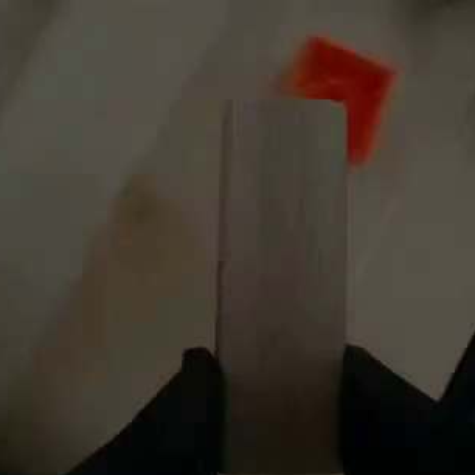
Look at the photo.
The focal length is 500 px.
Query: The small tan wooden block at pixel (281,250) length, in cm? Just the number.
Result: 7.4
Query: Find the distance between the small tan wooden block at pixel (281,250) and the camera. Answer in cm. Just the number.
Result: 10.0
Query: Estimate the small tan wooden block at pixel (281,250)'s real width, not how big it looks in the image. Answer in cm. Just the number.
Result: 2.5
